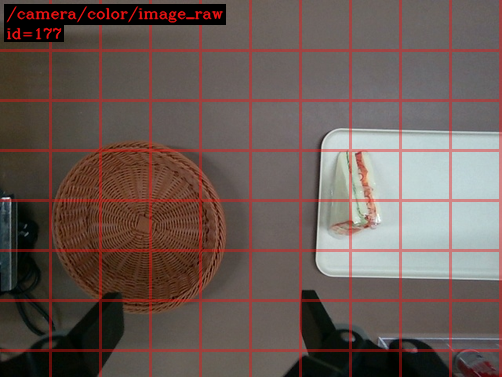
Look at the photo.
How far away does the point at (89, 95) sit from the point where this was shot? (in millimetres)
529 mm.
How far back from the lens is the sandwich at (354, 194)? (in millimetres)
474 mm.
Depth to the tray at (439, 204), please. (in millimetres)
543 mm.
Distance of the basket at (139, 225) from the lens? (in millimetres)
542 mm.
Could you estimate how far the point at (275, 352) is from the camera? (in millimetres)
588 mm.
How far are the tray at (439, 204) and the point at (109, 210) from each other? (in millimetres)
592 mm.
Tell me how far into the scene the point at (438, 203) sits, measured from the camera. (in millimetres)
542 mm.
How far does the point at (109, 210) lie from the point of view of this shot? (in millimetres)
543 mm.
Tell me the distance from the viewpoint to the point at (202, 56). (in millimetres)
518 mm.
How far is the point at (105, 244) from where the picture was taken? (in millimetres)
549 mm.
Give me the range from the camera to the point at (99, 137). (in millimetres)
538 mm.
